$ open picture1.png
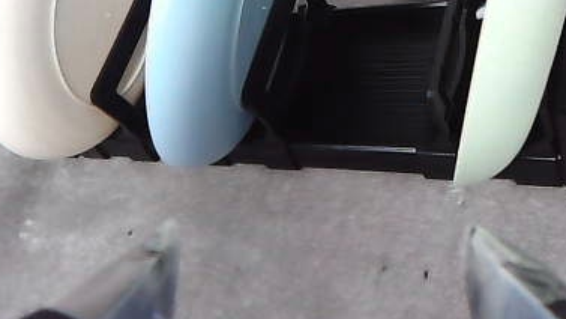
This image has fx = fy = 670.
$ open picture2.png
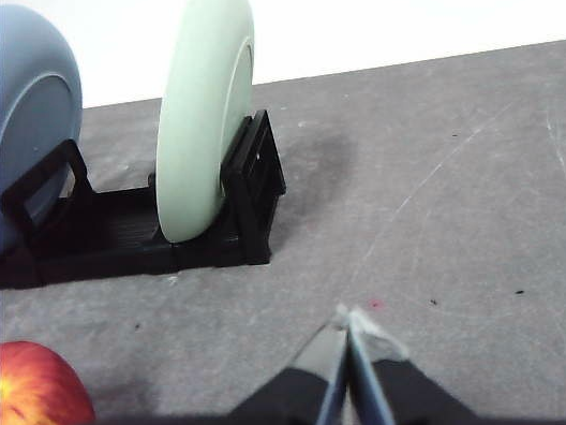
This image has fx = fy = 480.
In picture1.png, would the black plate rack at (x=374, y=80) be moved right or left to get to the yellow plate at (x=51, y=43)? Left.
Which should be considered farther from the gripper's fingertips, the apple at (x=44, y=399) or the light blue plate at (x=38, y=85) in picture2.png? The light blue plate.
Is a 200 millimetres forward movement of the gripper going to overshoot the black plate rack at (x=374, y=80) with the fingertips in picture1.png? No.
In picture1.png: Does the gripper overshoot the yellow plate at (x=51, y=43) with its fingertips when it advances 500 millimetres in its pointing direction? Yes.
